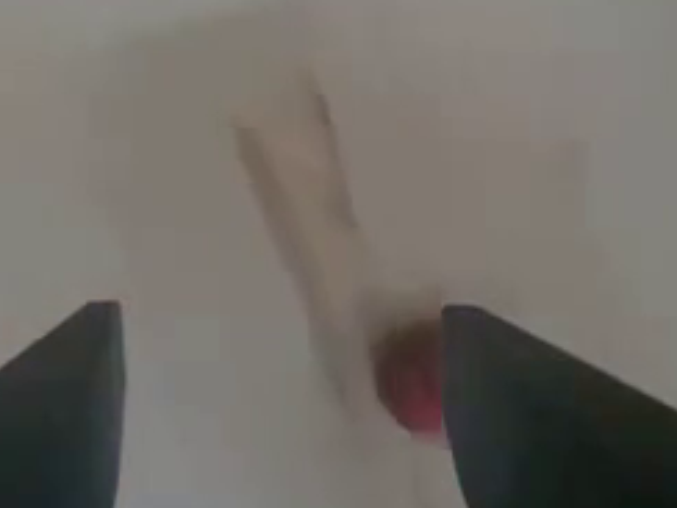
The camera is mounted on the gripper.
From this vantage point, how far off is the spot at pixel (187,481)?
It's 174 mm away.
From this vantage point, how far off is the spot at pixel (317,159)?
It's 162 mm away.
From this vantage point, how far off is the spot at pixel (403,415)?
It's 175 mm away.
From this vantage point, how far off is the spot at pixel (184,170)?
It's 159 mm away.
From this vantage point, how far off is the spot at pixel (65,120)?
It's 154 mm away.
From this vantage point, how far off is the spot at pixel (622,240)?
It's 174 mm away.
